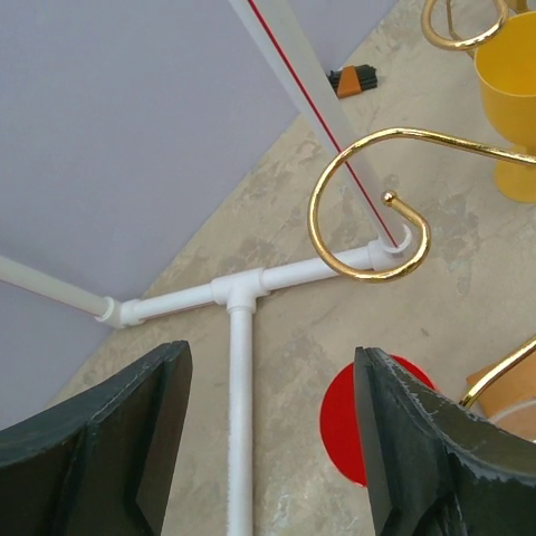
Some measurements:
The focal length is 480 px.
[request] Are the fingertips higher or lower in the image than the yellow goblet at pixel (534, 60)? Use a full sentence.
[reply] The fingertips are lower in the image.
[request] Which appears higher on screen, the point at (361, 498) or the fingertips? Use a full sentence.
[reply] In the picture, the fingertips appear higher than the point at (361, 498).
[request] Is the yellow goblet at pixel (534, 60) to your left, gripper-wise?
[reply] No.
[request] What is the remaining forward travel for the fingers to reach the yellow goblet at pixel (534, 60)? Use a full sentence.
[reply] For the fingertips to be even with the yellow goblet at pixel (534, 60), the arm must advance 31.4 cm.
